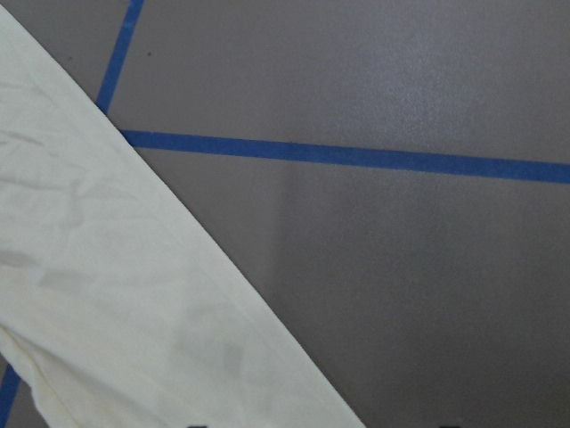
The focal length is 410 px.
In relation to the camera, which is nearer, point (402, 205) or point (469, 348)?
point (469, 348)

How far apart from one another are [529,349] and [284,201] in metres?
0.127

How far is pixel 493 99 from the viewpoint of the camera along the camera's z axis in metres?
0.209

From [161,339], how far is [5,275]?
0.098m

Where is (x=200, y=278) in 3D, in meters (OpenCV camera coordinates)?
(-0.042, 0.033, 0.203)

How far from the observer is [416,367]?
7.00 inches

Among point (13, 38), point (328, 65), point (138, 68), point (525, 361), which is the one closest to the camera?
point (525, 361)

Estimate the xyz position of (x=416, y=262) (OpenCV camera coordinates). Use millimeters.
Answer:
(60, 23, 191)

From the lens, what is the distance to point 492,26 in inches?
8.73

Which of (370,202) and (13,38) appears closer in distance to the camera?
(370,202)

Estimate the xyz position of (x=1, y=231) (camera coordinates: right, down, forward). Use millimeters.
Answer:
(-159, 10, 229)

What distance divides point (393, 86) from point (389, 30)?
36 mm

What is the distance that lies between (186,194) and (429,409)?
153 millimetres

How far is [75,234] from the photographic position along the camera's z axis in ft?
0.725

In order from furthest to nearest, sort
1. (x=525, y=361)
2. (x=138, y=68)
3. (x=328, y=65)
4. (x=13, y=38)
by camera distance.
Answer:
(x=13, y=38) → (x=138, y=68) → (x=328, y=65) → (x=525, y=361)

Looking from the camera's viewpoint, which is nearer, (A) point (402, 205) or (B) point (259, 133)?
(A) point (402, 205)

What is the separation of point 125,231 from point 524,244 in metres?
0.195

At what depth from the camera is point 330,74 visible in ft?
0.748

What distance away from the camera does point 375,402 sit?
17.6 cm

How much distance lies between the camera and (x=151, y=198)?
22.0 centimetres

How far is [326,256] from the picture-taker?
19.8 cm

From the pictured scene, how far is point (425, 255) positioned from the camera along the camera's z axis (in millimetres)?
191

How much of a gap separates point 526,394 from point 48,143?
27.5 cm
